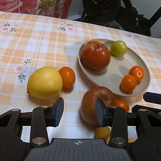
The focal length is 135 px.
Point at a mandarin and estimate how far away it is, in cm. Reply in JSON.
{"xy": [67, 77], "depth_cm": 25.5}
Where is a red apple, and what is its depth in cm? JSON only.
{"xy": [95, 56], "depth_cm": 28.6}
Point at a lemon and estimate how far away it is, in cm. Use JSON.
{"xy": [44, 82], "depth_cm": 21.3}
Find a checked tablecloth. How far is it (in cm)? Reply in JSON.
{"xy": [9, 47], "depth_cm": 31.3}
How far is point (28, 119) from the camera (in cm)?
9.3
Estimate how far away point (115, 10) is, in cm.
125.8
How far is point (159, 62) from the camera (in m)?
0.431
